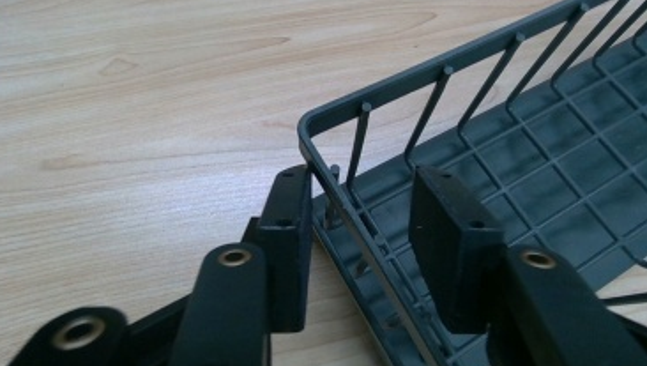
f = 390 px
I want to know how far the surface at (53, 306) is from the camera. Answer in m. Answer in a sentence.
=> The surface at (53, 306) has a depth from the camera of 0.175 meters.
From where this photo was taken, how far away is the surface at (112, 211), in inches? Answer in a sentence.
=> Along the camera's viewing axis, the surface at (112, 211) is 7.6 inches out.
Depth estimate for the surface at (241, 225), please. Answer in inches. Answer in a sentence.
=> Seen from the camera, the surface at (241, 225) lies at a depth of 7.6 inches.
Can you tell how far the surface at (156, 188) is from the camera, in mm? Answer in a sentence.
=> In this image, the depth of the surface at (156, 188) is roughly 199 millimeters.
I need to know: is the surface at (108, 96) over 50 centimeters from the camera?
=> no
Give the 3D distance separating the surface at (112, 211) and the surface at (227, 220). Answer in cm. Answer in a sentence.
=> The Euclidean distance from the surface at (112, 211) to the surface at (227, 220) measures 5.8 centimeters.
